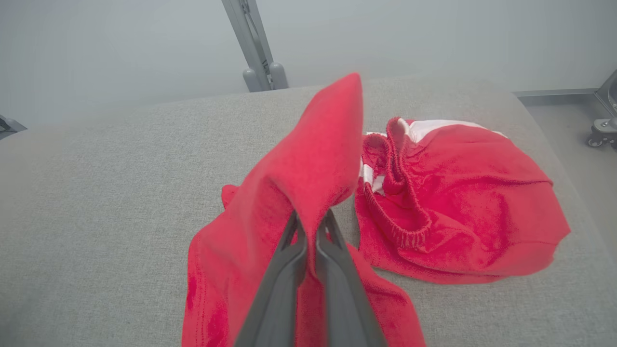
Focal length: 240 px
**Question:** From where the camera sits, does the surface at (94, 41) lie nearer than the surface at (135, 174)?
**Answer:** No

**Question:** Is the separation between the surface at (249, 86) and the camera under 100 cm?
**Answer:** Yes

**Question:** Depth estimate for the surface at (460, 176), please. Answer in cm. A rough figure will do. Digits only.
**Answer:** 20

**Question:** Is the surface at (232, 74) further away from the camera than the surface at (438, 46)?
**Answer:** Yes

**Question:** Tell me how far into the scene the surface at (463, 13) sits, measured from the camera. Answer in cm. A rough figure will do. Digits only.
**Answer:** 51

